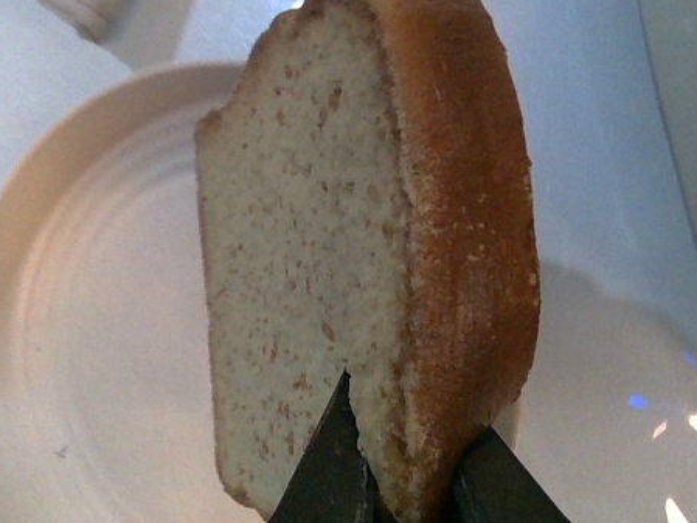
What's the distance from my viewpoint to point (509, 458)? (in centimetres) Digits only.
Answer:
7.7
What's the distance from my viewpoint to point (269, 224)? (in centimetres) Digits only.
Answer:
13.1
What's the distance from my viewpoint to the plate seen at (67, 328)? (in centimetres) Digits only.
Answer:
26.5
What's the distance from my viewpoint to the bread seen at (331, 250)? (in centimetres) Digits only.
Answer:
10.1
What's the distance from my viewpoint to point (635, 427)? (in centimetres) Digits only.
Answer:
21.8
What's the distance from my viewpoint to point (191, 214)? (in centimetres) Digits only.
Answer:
25.2
